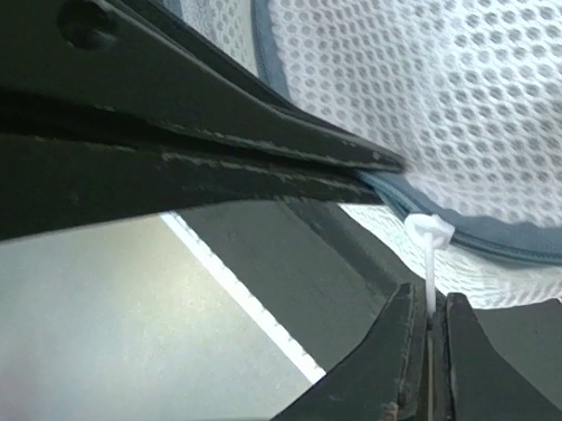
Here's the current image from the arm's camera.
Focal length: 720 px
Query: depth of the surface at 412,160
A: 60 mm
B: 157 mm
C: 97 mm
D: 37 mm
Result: B
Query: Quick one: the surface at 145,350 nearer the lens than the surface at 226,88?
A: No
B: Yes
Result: A
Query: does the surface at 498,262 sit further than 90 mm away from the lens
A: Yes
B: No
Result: A
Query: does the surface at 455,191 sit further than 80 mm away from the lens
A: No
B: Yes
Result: B
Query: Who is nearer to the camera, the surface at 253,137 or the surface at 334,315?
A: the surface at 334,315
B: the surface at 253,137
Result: B
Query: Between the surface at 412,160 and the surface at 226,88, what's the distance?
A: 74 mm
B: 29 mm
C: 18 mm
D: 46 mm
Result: D
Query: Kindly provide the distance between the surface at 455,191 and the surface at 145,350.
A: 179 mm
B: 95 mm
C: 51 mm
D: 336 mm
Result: D
